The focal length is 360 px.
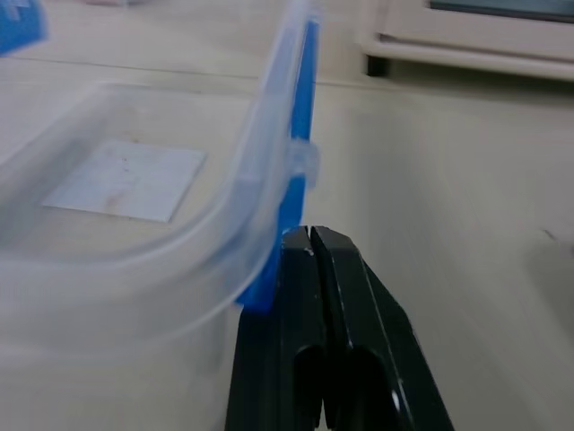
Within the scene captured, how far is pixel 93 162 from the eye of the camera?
191 millimetres

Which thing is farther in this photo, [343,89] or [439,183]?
[343,89]

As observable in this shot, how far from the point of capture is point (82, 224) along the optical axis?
159mm

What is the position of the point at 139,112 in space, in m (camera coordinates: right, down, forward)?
(-0.096, -0.068, 0.230)

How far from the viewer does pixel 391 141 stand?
0.202 metres

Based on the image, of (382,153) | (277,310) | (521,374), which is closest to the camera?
(277,310)

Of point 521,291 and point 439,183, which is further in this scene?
point 439,183

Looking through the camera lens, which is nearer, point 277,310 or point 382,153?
point 277,310

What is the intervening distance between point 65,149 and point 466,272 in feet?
0.700

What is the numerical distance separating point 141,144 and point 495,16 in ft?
0.748

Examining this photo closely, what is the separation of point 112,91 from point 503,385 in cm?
27.5

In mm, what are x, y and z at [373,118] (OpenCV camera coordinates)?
(55, -61, 220)

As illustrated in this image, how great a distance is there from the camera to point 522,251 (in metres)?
0.141

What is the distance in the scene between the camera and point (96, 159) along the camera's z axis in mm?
193

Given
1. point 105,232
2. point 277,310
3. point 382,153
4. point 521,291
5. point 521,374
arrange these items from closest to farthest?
point 277,310, point 521,374, point 521,291, point 105,232, point 382,153

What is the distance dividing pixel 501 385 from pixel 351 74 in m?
0.230

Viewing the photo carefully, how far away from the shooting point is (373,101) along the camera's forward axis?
0.240 meters

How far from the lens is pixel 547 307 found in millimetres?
122

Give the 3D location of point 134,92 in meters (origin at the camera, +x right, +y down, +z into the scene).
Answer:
(-0.107, -0.089, 0.248)

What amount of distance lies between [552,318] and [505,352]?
26 millimetres

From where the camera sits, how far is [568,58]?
21.0 cm

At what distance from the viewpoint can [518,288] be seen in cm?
12.7

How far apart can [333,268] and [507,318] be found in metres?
0.084
